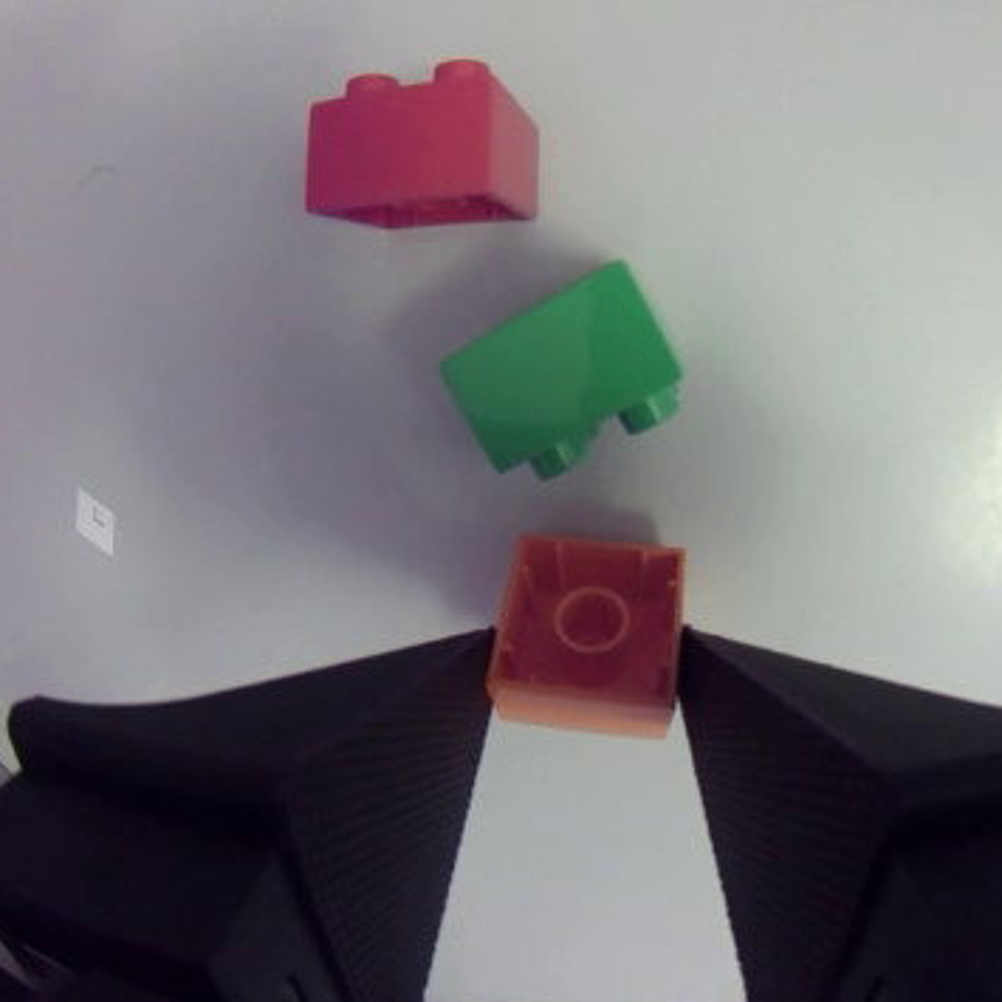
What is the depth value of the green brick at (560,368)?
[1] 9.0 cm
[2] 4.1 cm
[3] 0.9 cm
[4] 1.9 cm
1
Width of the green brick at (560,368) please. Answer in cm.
2.0 cm
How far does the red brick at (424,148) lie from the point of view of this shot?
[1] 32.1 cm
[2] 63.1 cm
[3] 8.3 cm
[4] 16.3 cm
3
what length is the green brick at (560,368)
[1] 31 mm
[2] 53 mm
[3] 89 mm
1
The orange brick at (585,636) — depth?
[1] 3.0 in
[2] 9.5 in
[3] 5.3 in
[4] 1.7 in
3
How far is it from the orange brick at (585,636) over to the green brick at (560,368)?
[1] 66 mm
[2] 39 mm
1
